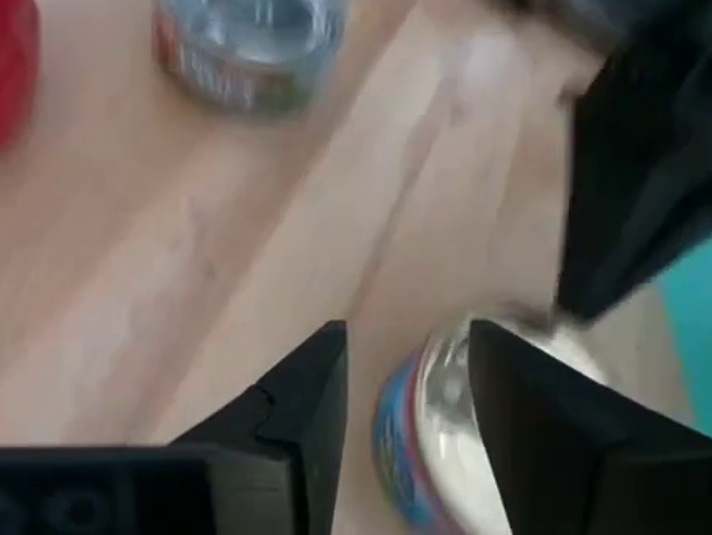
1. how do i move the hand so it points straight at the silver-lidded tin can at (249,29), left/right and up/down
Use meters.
left 0.053 meters, up 0.069 meters
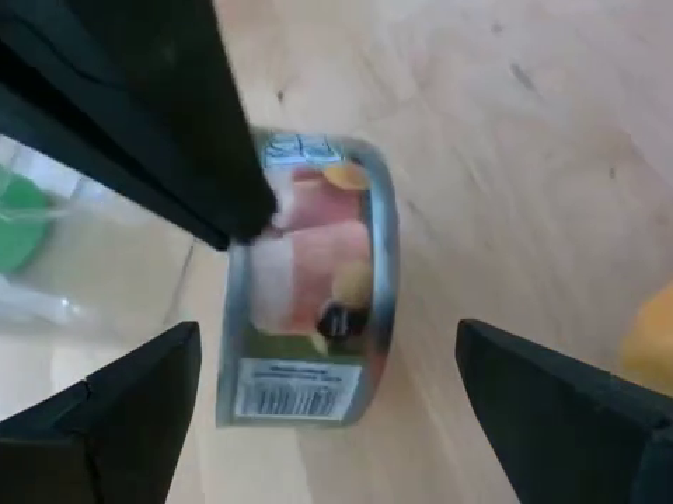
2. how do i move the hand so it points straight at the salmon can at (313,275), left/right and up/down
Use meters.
left 0.005 meters, up 0.020 meters
